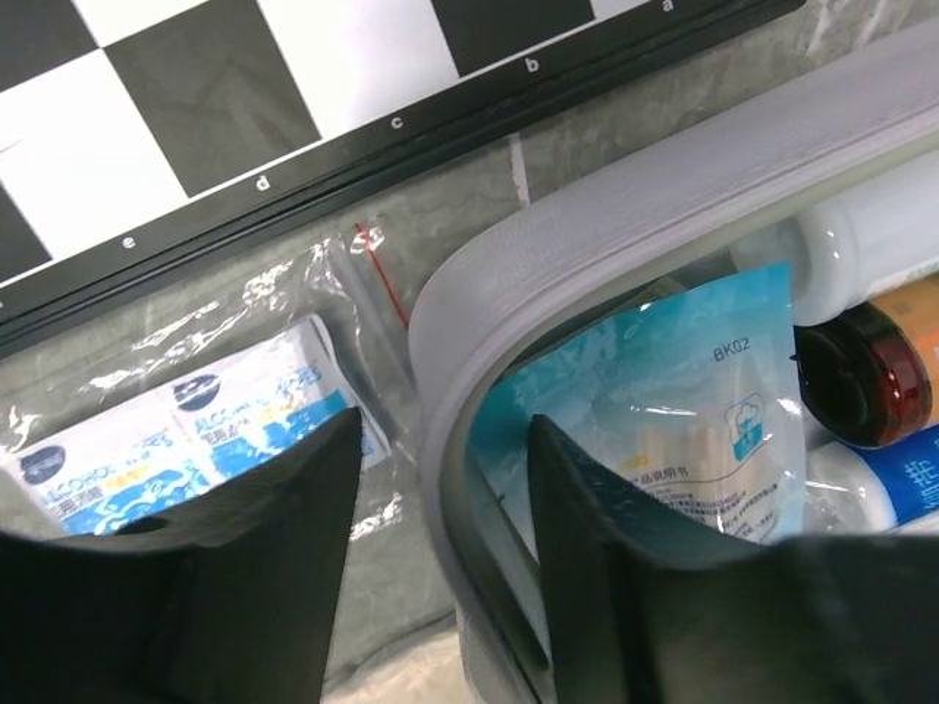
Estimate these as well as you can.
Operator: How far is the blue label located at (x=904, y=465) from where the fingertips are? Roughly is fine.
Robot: approx. 14 cm
